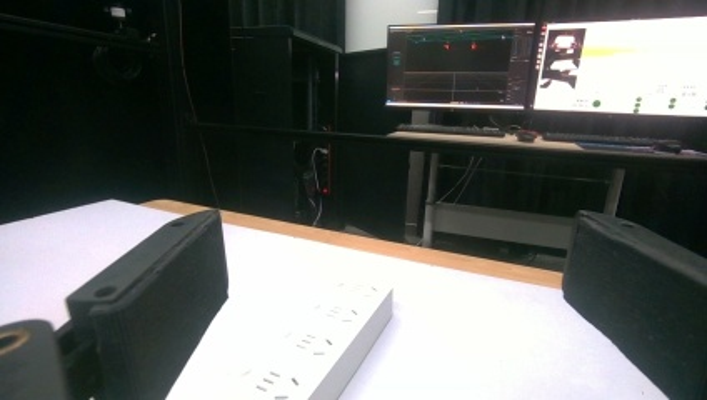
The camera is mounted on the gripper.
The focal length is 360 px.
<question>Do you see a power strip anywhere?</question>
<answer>Yes.</answer>
